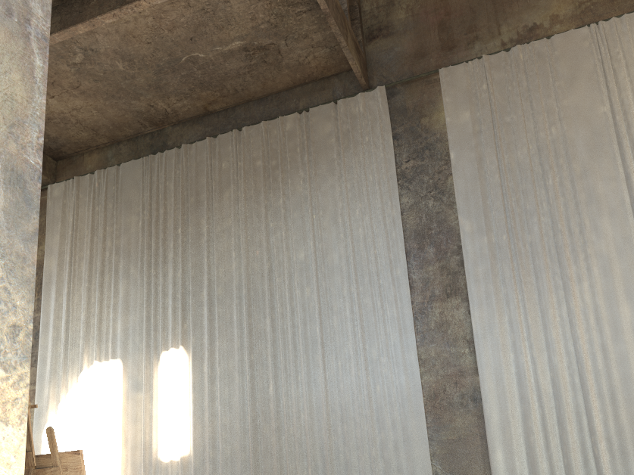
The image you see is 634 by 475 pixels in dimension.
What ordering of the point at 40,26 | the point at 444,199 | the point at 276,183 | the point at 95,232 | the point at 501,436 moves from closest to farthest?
the point at 40,26 < the point at 501,436 < the point at 444,199 < the point at 276,183 < the point at 95,232

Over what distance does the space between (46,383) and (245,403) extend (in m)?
4.46

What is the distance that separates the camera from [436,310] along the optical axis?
1080 cm

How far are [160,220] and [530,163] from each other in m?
7.00

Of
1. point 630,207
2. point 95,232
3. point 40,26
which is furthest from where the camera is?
point 95,232

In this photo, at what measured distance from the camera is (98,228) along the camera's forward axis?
1392 centimetres

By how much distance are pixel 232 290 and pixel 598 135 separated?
6601 mm

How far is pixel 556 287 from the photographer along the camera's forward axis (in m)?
10.1

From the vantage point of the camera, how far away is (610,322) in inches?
379

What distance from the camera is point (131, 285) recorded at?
42.7 feet

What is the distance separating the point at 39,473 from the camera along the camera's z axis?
3.38m

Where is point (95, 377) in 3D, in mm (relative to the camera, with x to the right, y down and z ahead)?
(-4256, 2678, 12469)

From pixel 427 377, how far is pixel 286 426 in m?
2.47

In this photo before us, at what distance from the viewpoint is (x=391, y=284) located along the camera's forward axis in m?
11.1

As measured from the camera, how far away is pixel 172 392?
11780 millimetres

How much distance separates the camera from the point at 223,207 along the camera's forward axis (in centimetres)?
1292

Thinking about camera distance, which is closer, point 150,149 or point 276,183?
point 276,183

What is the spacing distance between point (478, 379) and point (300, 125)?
19.2 feet

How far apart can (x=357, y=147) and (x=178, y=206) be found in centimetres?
375

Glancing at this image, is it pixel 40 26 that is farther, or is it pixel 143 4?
pixel 143 4

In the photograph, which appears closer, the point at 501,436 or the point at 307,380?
the point at 501,436

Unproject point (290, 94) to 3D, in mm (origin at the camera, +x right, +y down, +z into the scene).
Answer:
(-523, -2758, 13508)

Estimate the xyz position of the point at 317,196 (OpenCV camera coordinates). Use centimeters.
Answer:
(0, -73, 1221)
